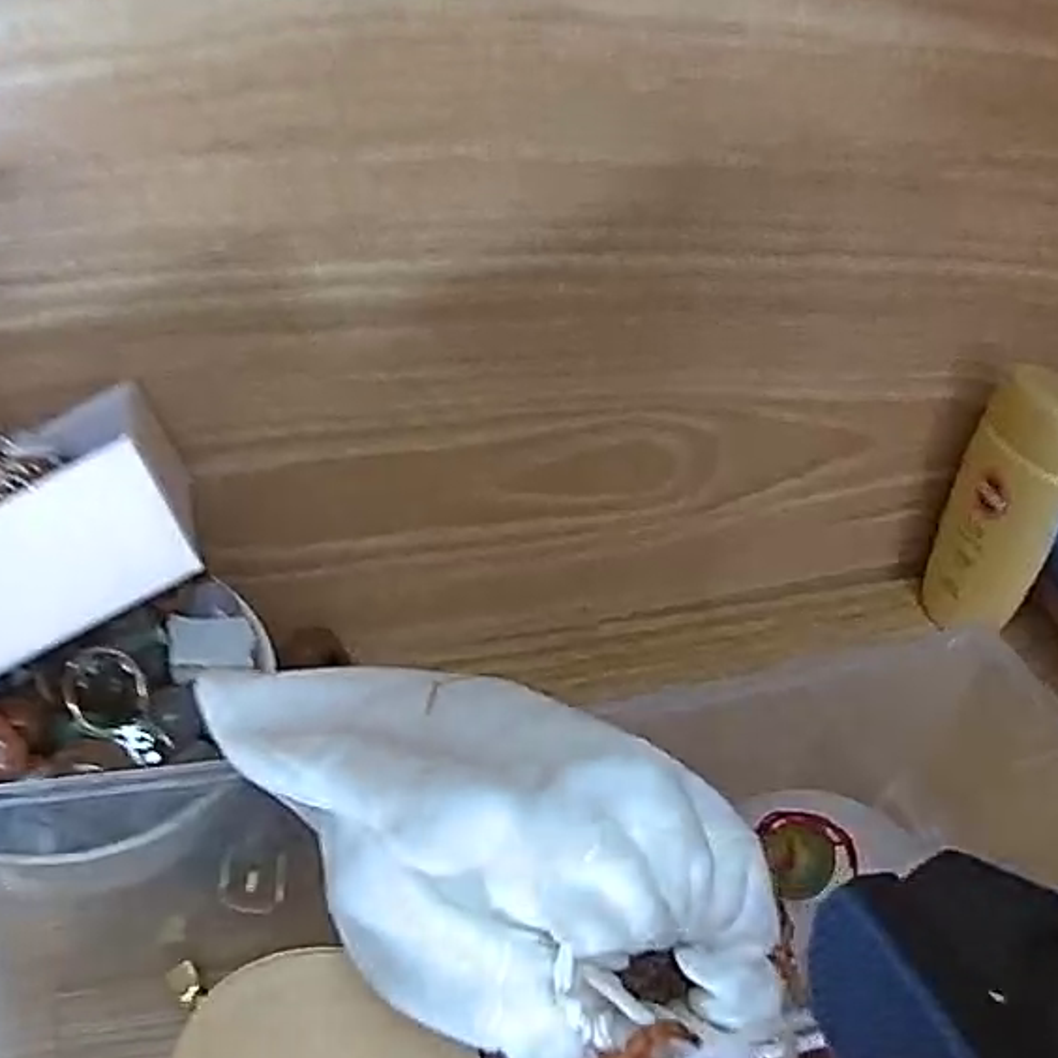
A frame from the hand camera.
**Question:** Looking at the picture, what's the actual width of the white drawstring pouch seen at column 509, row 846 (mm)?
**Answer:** 55 mm

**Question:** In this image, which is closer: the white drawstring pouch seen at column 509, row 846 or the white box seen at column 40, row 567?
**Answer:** the white drawstring pouch

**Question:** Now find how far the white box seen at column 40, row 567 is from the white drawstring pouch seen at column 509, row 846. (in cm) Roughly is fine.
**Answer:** 12 cm

